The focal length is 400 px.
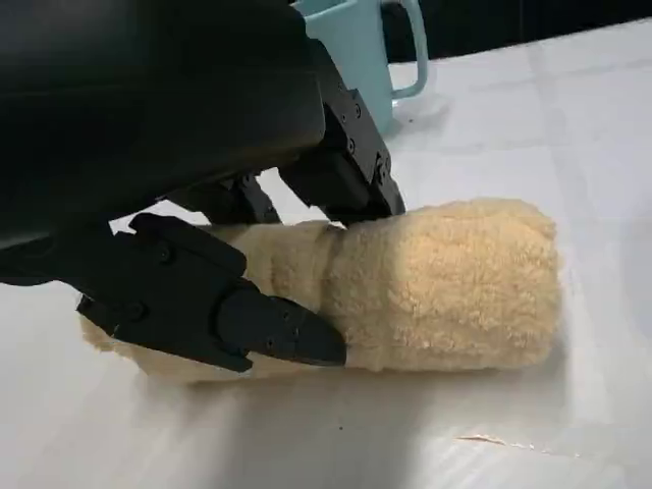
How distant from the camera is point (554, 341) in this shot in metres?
0.152

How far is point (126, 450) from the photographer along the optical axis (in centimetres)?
17.3

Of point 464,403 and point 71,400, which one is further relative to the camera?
point 71,400

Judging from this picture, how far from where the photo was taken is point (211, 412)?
175 millimetres

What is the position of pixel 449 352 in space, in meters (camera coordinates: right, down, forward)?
(0.040, 0.036, 0.135)

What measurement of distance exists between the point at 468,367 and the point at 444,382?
0.017 m

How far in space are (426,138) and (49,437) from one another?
292 mm

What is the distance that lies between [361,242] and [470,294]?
0.040m

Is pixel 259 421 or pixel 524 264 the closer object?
pixel 524 264

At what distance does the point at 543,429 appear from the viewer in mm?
131

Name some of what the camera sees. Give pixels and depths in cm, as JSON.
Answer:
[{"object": "rolled tan towel", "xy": [448, 280], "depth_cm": 13.0}]

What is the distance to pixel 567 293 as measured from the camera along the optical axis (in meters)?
0.166

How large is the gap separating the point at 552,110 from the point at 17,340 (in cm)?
39.4

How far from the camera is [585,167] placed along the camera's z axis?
222 millimetres

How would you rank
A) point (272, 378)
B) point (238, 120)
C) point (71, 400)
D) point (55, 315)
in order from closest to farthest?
point (238, 120) < point (272, 378) < point (71, 400) < point (55, 315)

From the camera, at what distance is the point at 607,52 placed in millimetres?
317

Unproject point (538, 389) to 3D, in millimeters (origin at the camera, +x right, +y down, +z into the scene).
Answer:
(73, 51, 141)

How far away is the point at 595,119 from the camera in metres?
0.254
